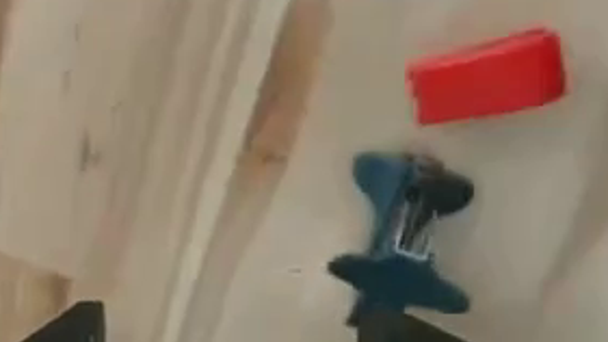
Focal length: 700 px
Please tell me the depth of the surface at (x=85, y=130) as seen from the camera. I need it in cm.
Roughly 23.6 centimeters.
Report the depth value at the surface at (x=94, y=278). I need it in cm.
Roughly 25.2 centimeters.
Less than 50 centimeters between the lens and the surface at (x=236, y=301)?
Yep
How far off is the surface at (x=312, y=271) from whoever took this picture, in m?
0.244 meters, roughly.
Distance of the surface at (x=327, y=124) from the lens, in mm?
Approximately 230 millimeters.
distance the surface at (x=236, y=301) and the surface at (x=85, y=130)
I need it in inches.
Somewhere around 3.2 inches.
